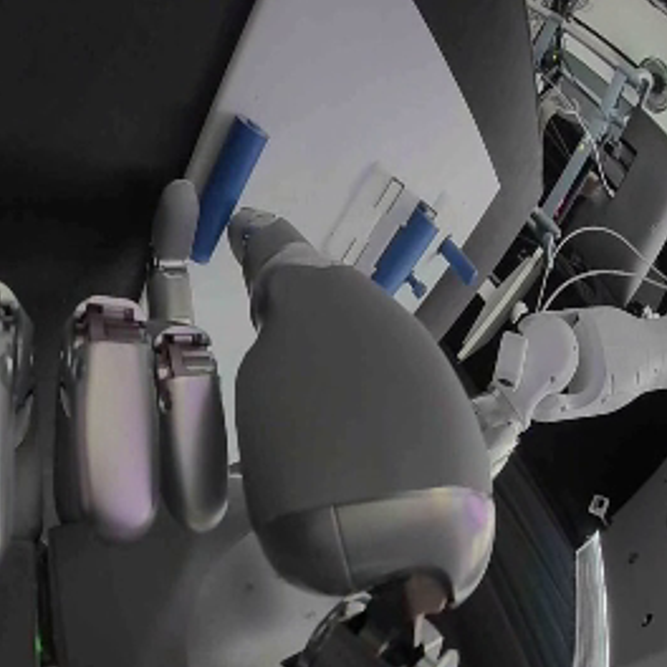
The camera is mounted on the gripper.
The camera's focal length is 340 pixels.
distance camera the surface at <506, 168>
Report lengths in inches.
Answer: 15.3 in
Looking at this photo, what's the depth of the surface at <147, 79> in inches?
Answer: 3.3 in
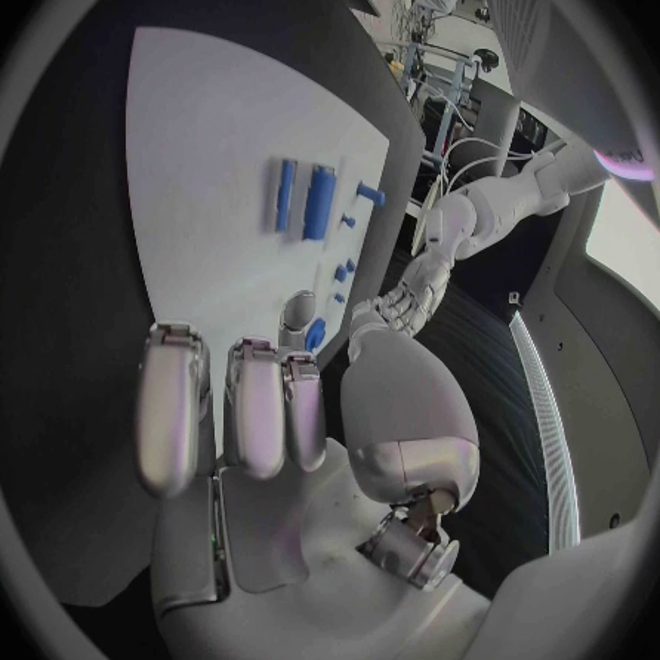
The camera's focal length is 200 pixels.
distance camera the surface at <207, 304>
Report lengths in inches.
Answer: 6.0 in
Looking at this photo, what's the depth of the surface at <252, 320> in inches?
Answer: 8.3 in
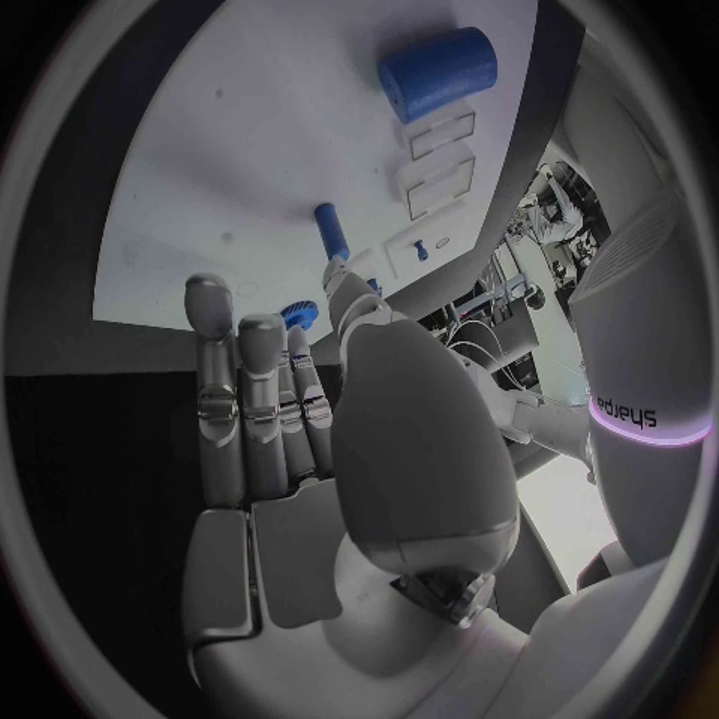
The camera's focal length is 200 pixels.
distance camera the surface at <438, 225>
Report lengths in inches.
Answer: 8.5 in
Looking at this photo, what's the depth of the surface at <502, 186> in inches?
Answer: 7.5 in
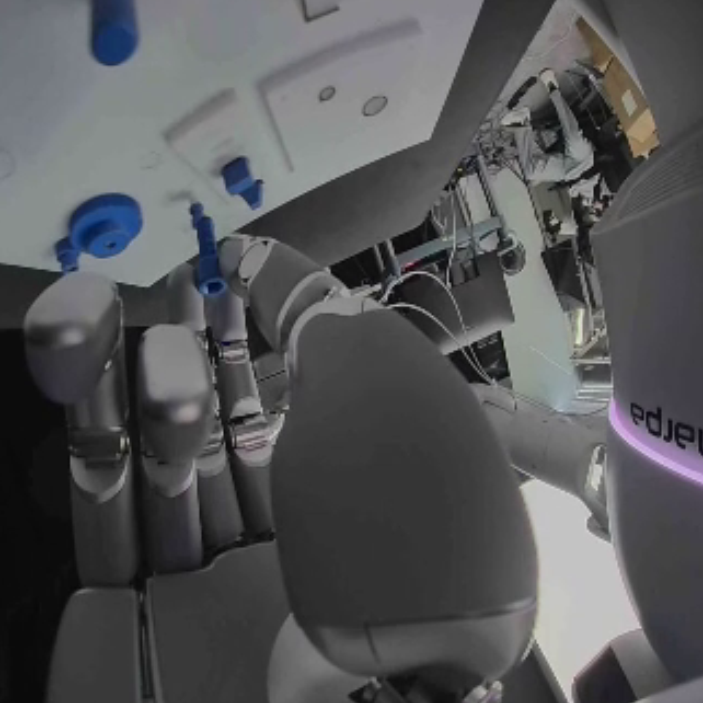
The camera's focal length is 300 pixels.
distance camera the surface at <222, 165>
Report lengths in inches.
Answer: 7.7 in
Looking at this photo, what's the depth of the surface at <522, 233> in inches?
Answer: 105.2 in
